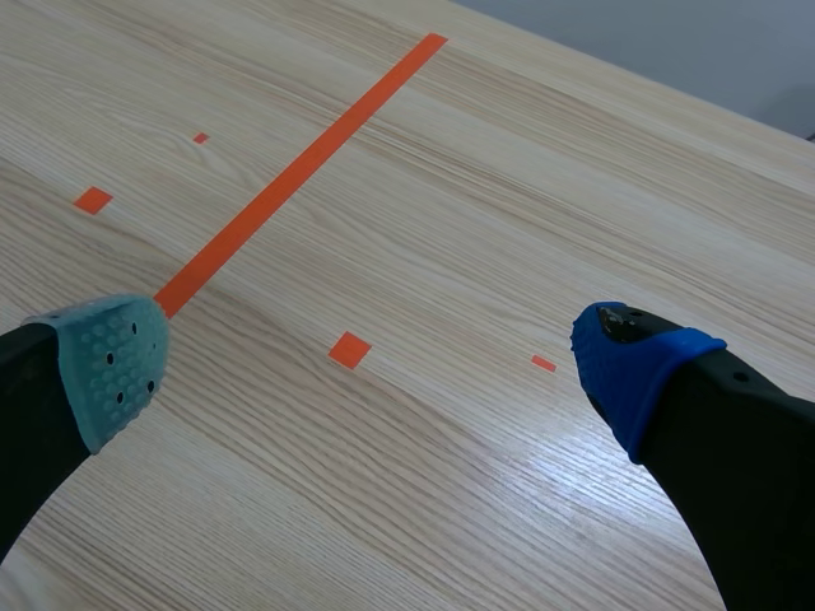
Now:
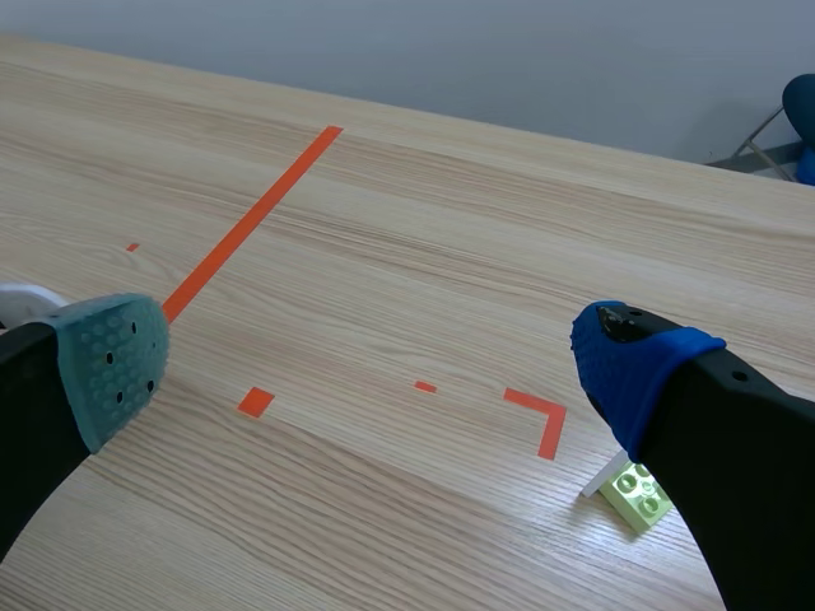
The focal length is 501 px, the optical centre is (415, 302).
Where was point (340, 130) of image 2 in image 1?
[444, 40]
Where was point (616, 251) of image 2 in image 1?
[753, 242]
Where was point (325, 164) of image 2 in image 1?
[427, 79]
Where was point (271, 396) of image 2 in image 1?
[368, 346]
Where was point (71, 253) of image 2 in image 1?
[127, 134]
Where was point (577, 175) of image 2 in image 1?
[712, 144]
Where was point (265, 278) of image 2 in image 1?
[359, 203]
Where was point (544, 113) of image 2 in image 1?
[617, 62]
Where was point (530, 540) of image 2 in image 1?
[655, 556]
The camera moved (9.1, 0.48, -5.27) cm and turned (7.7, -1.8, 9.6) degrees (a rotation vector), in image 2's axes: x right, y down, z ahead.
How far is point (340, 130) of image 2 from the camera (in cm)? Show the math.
In image 1: (444, 40)
Lens distortion: small
With the camera's turn undone = (444, 40) rotated by (-7.7, 1.8, -9.6) degrees = (421, 118)
Parallax in x = 421 − 340 = 81 px
Pixels from centre = 421 − 415 = 6 px
Depth = (focal length × move right − pixels from centre × move ahead) / parallax = (501 × 9.1 − 6 × (-5.27)) / 81 = (4559.1 − (-31.62)) / 81 = 4590.72 / 81 = 56.7 cm
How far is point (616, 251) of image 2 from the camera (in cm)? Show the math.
In image 1: (753, 242)
Lens distortion: small
With the camera's turn undone = (753, 242) rotated by (-7.7, 1.8, -9.6) degrees = (762, 252)
Parallax in x = 762 − 616 = 146 px
Pixels from centre = 762 − 415 = 347 px
Depth = (focal length × move right − pixels from centre × move ahead) / parallax = (501 × 9.1 − 347 × (-5.27)) / 146 = (4559.1 − (-1828.69)) / 146 = 6387.79 / 146 = 43.8 cm
